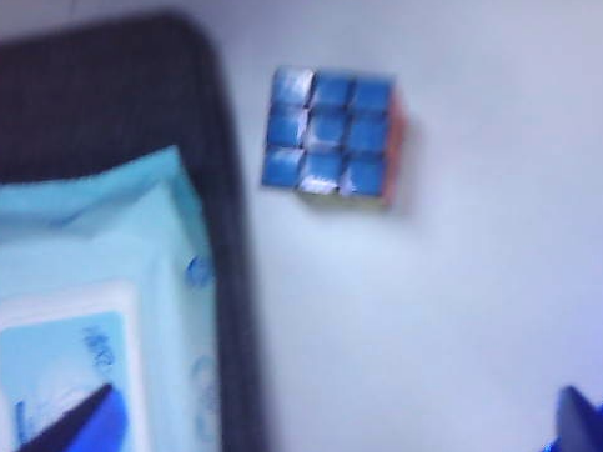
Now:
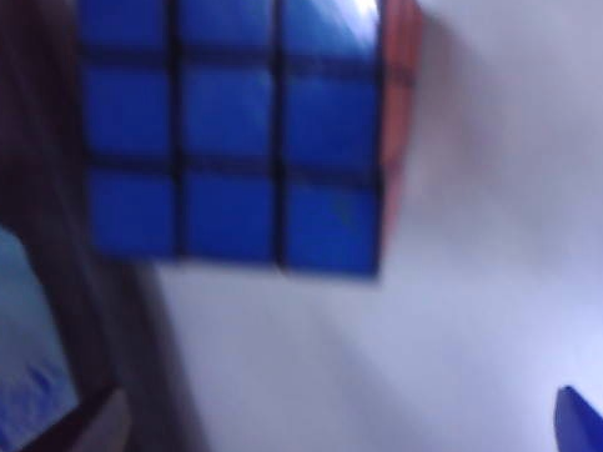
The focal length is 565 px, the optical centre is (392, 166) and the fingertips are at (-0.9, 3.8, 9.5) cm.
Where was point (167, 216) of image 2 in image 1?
[297, 167]
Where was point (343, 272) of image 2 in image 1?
[366, 195]
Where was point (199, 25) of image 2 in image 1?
[320, 97]
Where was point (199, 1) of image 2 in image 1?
[321, 89]
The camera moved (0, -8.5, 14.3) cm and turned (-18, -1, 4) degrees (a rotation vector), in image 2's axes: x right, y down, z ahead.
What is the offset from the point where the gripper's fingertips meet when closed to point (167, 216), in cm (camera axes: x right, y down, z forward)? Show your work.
Match in image 1: (297, 167)
Lens distortion: small
Without the rotation = (297, 167) rotated by (18, 1, -4) degrees = (297, -9)
Shift in y = -9 - 216 = -225 px
Pixels from centre = -9 - 166 = -175 px
Depth = (focal length * move down - pixels from centre * move ahead) / shift = (565 * (-8.5) - (-175) * 14.3) / (-225) = (-4802.5 - (-2502.5)) / (-225) = -2300 / (-225) = 10.2 cm
Right of the camera = (x - centre x) * depth / focal length = (167 - 392) * 10.2 / 565 = -4.1 cm
Down from the camera = (y - centre y) * depth / focal length = (216 - 166) * 10.2 / 565 = 0.9 cm
Offset = (right, down, depth) - fingertips = (-4.1, 0.9, 10.2) - (-0.9, 3.8, 9.5) = (-3.2, -2.9, 0.7) cm
Between the fingers? no
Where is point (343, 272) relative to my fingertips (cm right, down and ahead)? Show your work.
Match in image 1: (366, 195)
Lens distortion: small
Without the rotation = (366, 195) rotated by (18, 1, -4) degrees = (371, 16)
Shift in y = 16 - 272 = -256 px
Pixels from centre = 16 - 166 = -150 px
Depth = (focal length * move down - pixels from centre * move ahead) / shift = (565 * (-8.5) - (-150) * 14.3) / (-256) = (-4802.5 - (-2145)) / (-256) = -2657.5 / (-256) = 10.4 cm
Right of the camera = (x - centre x) * depth / focal length = (343 - 392) * 10.4 / 565 = -0.9 cm
Down from the camera = (y - centre y) * depth / focal length = (272 - 166) * 10.4 / 565 = 2.0 cm
Offset = (right, down, depth) - fingertips = (-0.9, 2.0, 10.4) - (-0.9, 3.8, 9.5) = (0.0, -1.8, 0.9) cm
Between the fingers? no
